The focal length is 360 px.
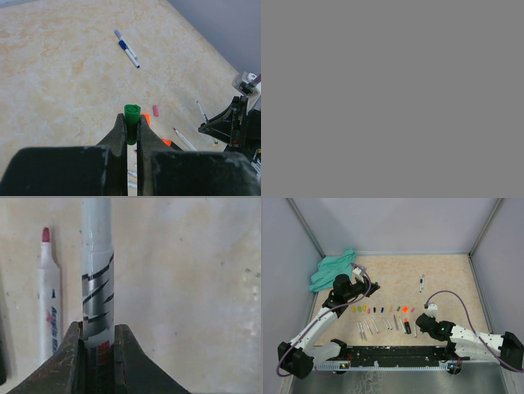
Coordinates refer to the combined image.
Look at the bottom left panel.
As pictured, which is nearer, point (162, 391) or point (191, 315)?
point (162, 391)

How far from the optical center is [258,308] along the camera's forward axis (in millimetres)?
182

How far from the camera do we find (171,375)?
0.192 metres

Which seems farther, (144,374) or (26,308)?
(26,308)

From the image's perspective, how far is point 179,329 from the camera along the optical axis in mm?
188

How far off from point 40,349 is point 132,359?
10.6cm

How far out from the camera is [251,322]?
0.184 meters

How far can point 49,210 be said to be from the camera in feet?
0.614

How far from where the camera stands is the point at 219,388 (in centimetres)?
19.0

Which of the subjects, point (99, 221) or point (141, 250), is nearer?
point (99, 221)

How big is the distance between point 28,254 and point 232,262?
106 millimetres

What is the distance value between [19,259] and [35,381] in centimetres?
11.9

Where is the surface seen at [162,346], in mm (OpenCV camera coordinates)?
(16, 26, 191)

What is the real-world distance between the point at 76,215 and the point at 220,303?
0.086m

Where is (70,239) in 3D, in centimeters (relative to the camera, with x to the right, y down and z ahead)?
(-3.2, -3.0, 18.8)

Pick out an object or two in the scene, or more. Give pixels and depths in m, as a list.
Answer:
- uncapped pen [96,227]: 0.098 m

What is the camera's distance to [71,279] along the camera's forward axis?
0.627 ft

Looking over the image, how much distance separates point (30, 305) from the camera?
0.641ft
